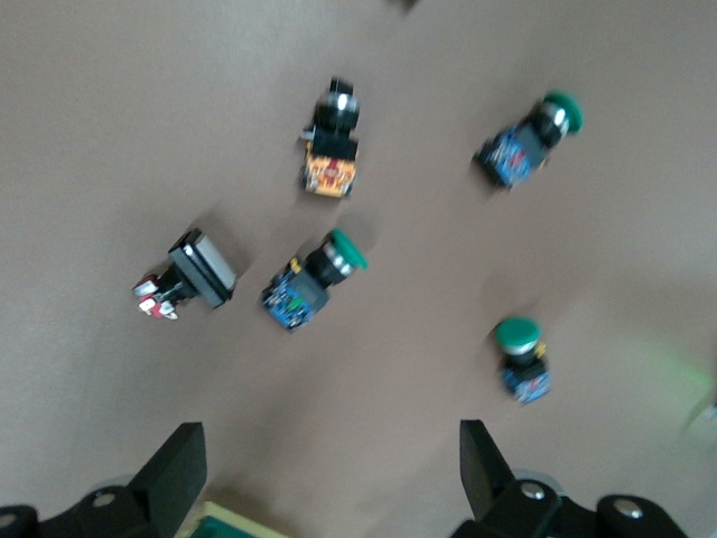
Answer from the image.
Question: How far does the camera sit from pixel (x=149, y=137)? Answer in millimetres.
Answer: The depth is 284mm.

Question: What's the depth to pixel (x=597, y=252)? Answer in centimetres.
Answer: About 41.2cm.

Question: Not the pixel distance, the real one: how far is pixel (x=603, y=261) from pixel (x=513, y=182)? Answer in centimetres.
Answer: approx 15.3cm

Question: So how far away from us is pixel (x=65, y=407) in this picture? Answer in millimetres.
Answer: Maybe 321mm.

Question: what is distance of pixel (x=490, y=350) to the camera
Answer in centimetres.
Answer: Pixel (x=490, y=350) sits about 41.1cm away.

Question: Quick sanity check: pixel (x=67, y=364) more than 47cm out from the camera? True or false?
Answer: false

